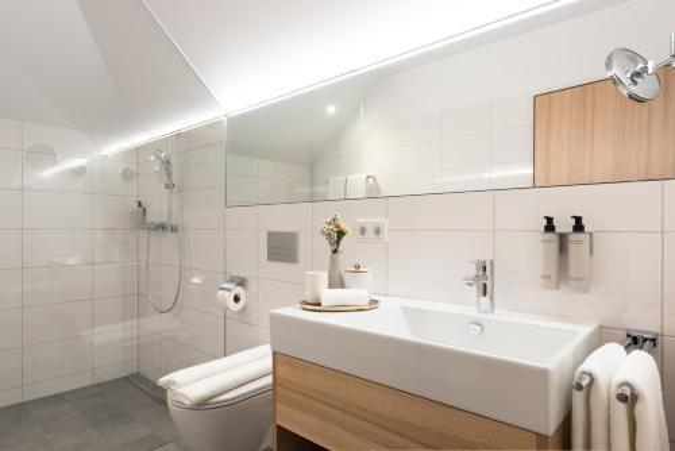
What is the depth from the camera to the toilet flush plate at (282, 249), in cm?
185.8
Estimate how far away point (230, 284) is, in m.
2.014
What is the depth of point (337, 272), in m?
1.488
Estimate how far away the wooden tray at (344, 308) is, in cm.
127.6
